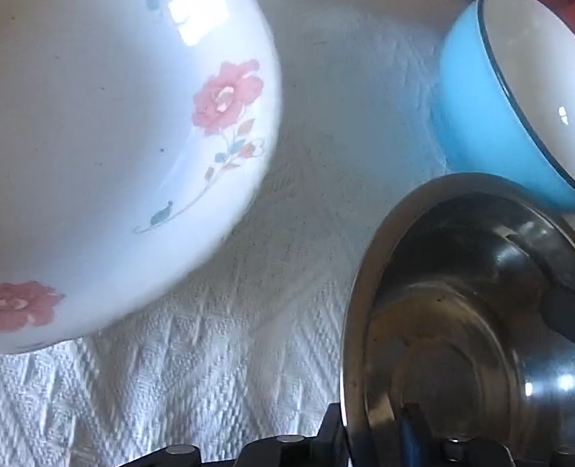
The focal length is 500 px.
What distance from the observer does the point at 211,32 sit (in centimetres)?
19.3

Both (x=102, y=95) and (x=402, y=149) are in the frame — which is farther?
(x=402, y=149)

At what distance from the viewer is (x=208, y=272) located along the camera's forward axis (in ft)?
0.609

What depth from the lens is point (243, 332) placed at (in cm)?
18.4

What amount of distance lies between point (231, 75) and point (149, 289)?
93mm

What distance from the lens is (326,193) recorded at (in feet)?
0.733

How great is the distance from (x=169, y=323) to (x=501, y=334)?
0.434 ft

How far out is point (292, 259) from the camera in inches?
8.03

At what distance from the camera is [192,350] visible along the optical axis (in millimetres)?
173

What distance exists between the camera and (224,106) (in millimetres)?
185

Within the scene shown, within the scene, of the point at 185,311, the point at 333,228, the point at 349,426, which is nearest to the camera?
the point at 349,426

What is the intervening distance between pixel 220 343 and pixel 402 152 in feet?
0.459

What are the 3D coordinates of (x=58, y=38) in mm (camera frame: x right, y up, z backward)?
(-97, 81, -182)

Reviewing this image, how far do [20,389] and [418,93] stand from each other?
24.7cm

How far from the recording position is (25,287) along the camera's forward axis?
5.55 inches

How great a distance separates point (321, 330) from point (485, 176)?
3.46 inches

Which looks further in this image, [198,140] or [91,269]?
[198,140]

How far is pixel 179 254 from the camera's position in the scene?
0.483ft

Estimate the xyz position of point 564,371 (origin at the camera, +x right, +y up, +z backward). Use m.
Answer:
(0.115, -0.057, -0.182)

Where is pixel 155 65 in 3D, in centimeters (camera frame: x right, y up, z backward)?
(-5.6, 7.0, -19.6)

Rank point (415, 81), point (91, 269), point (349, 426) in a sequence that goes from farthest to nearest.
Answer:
point (415, 81)
point (91, 269)
point (349, 426)

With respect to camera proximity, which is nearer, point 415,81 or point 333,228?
point 333,228

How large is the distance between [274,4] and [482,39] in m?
0.110
